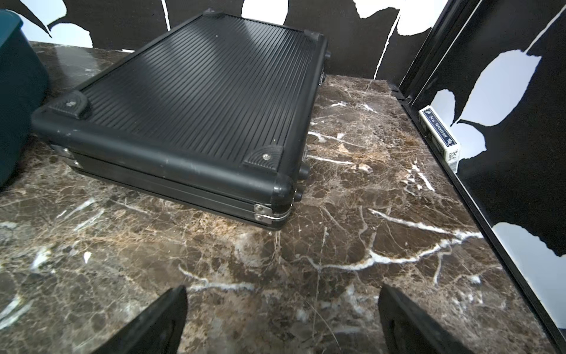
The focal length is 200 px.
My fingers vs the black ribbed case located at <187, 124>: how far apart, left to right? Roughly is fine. 76 mm left
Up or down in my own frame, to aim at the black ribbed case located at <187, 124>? up
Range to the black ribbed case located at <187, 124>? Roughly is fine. 160 mm
